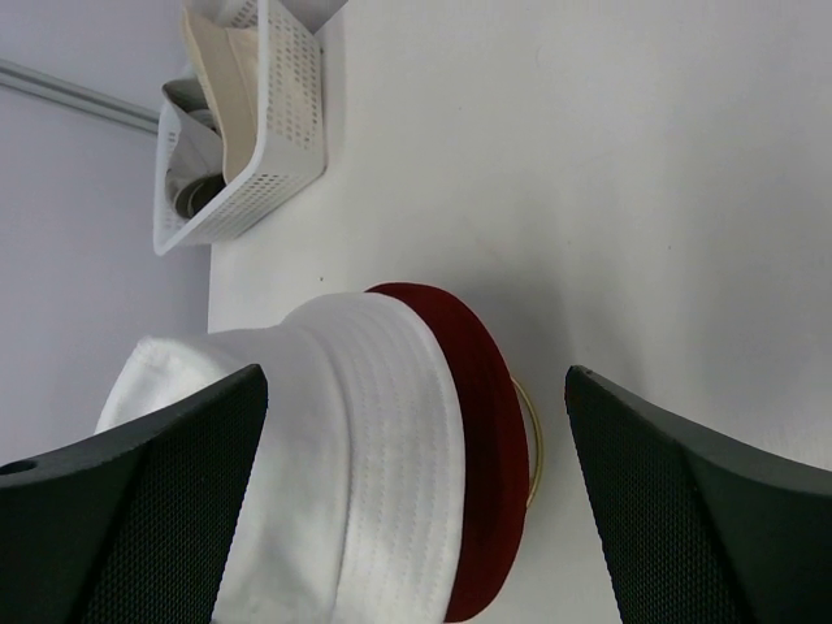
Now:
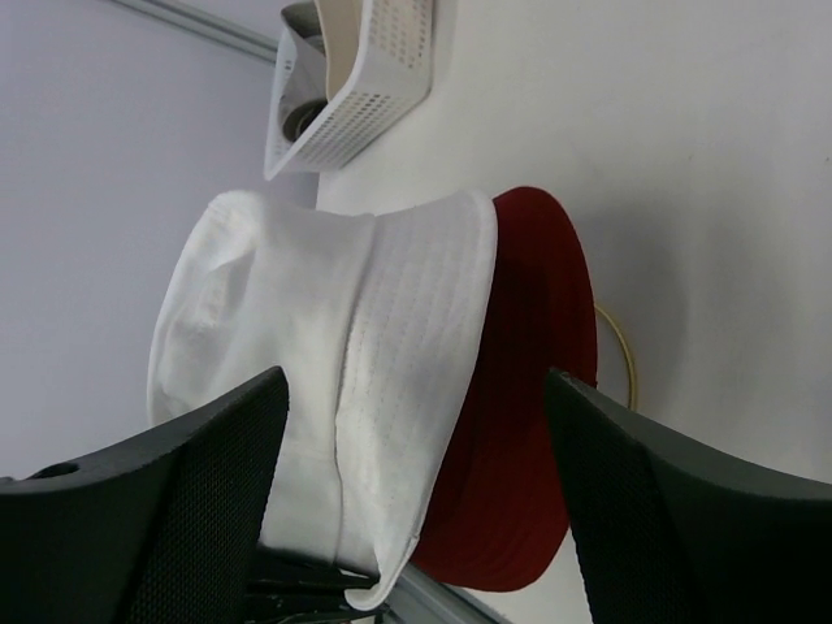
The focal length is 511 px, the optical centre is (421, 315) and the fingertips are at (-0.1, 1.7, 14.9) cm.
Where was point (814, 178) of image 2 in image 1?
[663, 265]
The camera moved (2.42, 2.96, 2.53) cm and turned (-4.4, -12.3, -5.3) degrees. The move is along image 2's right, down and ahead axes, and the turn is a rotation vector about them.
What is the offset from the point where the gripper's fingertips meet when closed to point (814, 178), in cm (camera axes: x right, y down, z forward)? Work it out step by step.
In image 1: (663, 265)
Lens distortion: small
Corrected for the turn = (663, 265) rotated by (4.4, 12.3, 5.3) degrees = (825, 247)
Disparity in y = 247 - 178 = 69 px
Pixels from centre = 247 - 315 = -68 px
Depth = (focal length × move down - pixels from centre × move ahead) / disparity = (511 × 2.96 - (-68) × 2.53) / 69 = (1512.56 - (-172.04)) / 69 = 1684.6 / 69 = 24.4 cm
Right of the camera ≈ 19.1 cm
Down from the camera ≈ -6.6 cm
From the fingertips = (right, down, depth) - fingertips = (19.1, -6.6, 24.4) - (-0.1, 1.7, 14.9) = (19.2, -8.3, 9.5) cm
Between the fingers? no
